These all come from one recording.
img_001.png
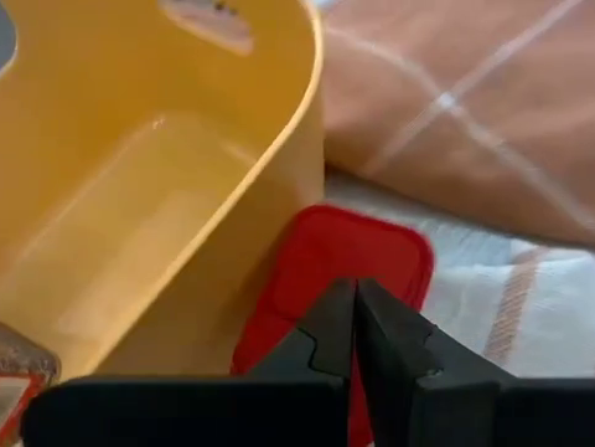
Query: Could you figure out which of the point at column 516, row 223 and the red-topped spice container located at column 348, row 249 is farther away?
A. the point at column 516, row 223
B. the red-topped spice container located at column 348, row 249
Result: A.
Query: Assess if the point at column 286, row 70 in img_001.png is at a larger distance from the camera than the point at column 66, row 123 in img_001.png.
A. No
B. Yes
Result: A.
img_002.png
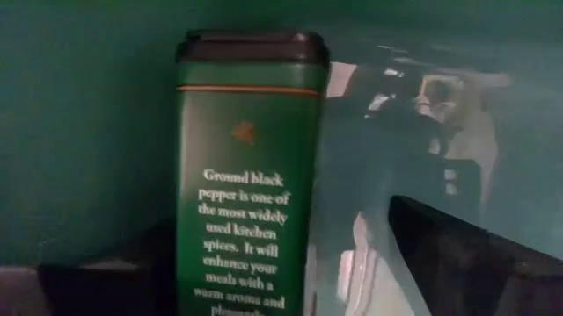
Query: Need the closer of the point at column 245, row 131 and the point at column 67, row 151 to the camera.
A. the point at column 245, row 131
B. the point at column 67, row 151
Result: A.
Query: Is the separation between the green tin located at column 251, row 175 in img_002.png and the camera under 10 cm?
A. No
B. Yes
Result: B.
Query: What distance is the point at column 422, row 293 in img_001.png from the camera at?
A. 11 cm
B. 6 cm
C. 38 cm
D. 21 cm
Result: A.
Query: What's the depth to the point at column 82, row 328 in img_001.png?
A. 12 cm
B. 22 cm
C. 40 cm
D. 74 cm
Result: B.
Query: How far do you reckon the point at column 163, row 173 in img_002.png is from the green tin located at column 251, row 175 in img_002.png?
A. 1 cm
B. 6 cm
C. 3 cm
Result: B.
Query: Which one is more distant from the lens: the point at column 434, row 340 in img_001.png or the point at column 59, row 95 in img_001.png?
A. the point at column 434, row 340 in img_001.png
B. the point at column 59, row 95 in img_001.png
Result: B.
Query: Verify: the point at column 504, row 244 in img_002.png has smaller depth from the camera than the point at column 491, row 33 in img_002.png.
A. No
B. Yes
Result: B.
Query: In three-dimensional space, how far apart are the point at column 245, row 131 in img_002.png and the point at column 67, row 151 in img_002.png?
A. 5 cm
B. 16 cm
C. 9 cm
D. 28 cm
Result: C.
